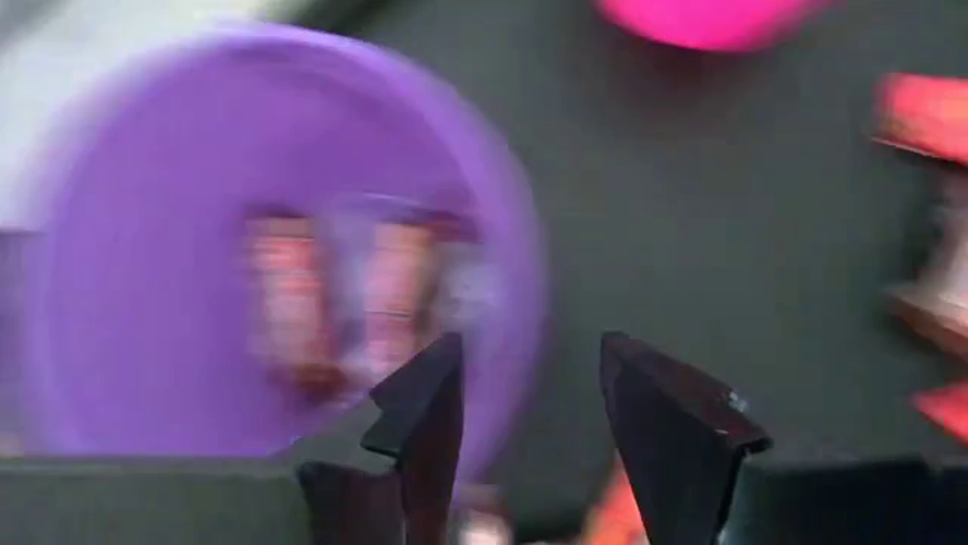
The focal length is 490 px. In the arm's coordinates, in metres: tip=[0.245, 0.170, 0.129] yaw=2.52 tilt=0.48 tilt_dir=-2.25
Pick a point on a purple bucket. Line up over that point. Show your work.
Purple bucket: at (288, 115)
Where the gripper would land: (502, 352)
Offset right in the image ≈ -0.081 m
Offset up in the image ≈ 0.086 m
Image right, in the arm's axes = (cos(yaw), sin(yaw)) = (cos(2.52), sin(2.52)) = (-0.813, 0.582)
Image up, in the arm's axes = (-sin(yaw), cos(yaw)) = (-0.582, -0.813)
Move = offset right × image right + offset up × image up = -0.081 × (-0.813, 0.582) + 0.086 × (-0.582, -0.813) = (0.016, -0.117) m
New position = tip + move = (0.245, 0.170) + (0.016, -0.117) = (0.261, 0.053) m
Distance to move = √(0.016² + (-0.117)²) = 0.118 m
Lined up before moving (within 0.02 m)? 0.118 ≥ 0.02, so no
